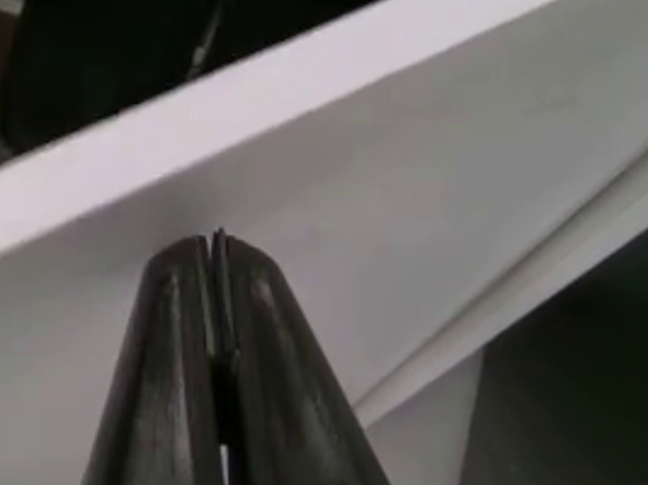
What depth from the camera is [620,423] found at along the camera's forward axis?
63.5 cm

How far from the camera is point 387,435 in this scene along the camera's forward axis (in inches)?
38.45

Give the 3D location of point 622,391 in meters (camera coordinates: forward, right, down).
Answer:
(0.647, 0.218, 0.113)

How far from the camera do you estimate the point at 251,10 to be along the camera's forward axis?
37.1 centimetres

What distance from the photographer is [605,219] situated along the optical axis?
29.8 centimetres

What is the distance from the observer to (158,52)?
358mm

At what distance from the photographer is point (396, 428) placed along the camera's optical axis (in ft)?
3.225

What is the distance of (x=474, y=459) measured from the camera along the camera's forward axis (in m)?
0.936

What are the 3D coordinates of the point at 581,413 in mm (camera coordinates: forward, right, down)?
(704, 206, 143)

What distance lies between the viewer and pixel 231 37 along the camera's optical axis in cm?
36.8

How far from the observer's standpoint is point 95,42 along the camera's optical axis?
14.01 inches

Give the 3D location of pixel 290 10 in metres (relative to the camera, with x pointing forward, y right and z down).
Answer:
(0.374, -0.017, -0.105)
